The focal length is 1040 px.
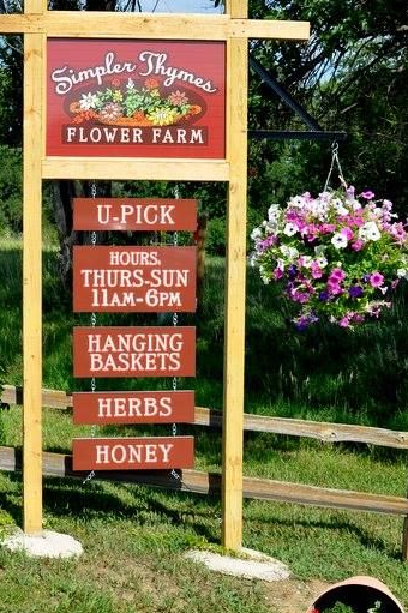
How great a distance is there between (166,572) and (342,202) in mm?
2704

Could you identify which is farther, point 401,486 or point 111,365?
point 401,486

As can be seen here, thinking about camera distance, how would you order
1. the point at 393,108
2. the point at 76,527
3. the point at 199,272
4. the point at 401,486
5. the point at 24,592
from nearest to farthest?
the point at 24,592
the point at 76,527
the point at 401,486
the point at 393,108
the point at 199,272

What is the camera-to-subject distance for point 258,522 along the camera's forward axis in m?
8.23

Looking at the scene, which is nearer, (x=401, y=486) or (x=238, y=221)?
(x=238, y=221)

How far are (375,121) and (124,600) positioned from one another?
27.8 ft

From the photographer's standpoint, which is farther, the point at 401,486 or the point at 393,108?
the point at 393,108

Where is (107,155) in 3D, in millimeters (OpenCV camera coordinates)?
(-638, -997, 6867)

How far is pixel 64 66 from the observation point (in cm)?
679

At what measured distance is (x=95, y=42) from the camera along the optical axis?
6.80 metres

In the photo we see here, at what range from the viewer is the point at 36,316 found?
691cm

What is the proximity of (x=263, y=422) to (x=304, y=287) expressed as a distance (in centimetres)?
111

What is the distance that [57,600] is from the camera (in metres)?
6.00

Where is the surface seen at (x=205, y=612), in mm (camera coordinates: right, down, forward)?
(11, 1810, 6088)

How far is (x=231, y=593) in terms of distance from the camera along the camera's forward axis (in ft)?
20.8

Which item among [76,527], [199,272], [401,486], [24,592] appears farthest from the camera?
[199,272]

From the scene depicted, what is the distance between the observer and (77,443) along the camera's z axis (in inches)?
280

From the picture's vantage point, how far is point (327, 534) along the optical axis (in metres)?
8.00

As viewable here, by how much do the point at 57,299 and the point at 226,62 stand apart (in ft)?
32.2

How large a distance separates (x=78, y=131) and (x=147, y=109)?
47cm

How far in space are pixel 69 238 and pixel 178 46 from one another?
32.9 feet

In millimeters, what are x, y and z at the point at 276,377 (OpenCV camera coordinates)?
(901, 878, 12860)

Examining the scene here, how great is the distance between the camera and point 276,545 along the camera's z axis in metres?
7.53
